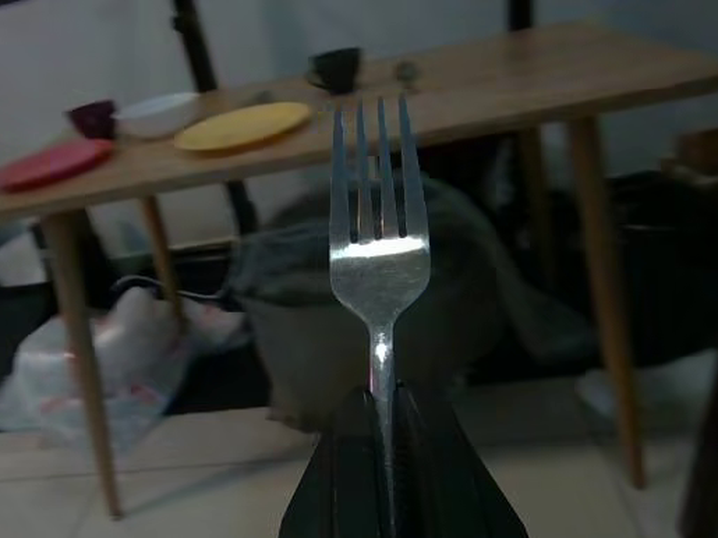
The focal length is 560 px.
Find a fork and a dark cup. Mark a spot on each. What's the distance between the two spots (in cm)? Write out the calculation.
Fork: at (379, 236), depth: about 12.5 cm
Dark cup: at (338, 68), depth: about 92.1 cm
Difference in the image plane: about 40.3 cm
Depth difference = 92.1 - 12.5 = 79.6 cm
Straight-line distance = sqrt(difference in the image plane^2 + depth difference^2) = sqrt(40.3^2 + 79.6^2) = 89.2 cm
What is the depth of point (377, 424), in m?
0.090
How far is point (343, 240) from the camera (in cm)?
12.3
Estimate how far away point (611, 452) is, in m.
1.003
